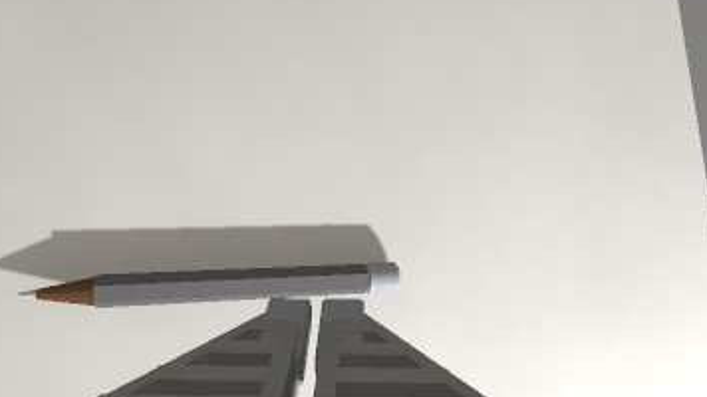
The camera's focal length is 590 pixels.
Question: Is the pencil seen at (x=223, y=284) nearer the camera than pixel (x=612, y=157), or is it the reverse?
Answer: the pencil seen at (x=223, y=284)

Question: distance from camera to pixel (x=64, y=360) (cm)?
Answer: 18.4 centimeters

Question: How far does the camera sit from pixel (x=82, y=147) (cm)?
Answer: 18.0 centimeters

